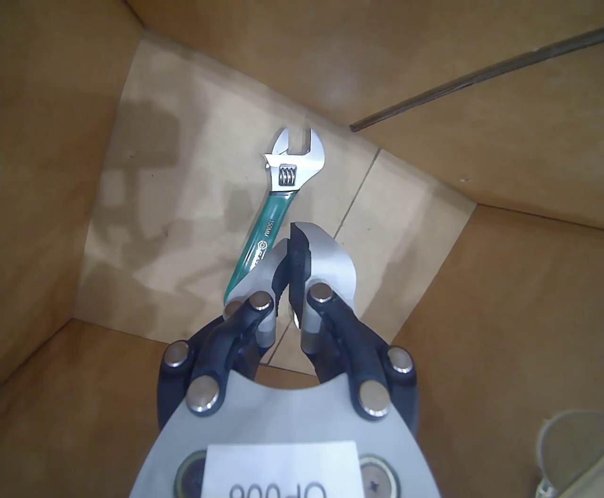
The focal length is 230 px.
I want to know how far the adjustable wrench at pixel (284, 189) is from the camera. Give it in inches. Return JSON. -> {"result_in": 6.6}
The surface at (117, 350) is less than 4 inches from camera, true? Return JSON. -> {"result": false}
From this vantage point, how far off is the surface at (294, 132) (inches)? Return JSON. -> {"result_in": 6.5}
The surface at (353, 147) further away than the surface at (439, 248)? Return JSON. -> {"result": false}
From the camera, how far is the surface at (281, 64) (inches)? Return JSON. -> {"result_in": 4.5}
